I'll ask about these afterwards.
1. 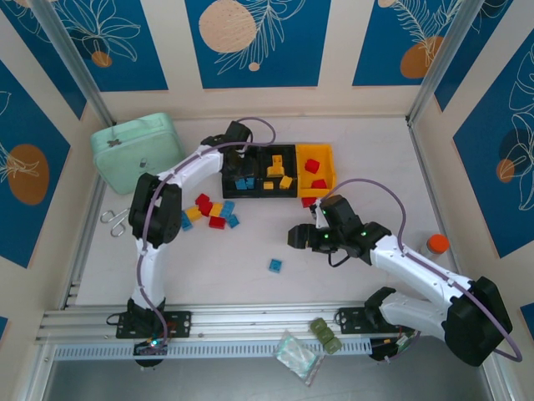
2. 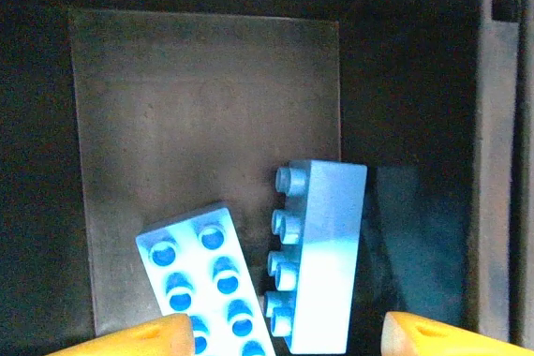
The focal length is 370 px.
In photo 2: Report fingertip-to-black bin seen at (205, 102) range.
8.6 cm
